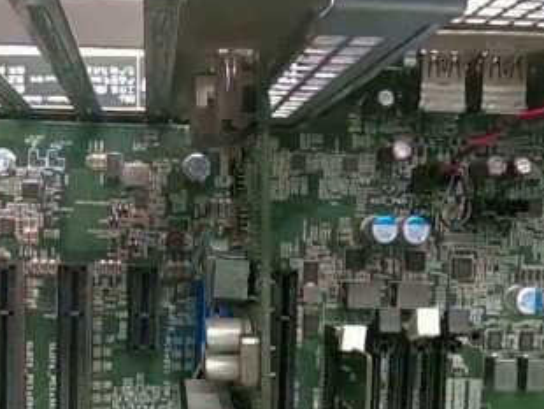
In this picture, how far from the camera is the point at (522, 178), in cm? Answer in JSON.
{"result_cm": 22.1}
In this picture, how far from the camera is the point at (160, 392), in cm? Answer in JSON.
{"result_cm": 20.4}
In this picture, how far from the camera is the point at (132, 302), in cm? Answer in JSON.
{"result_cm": 20.0}
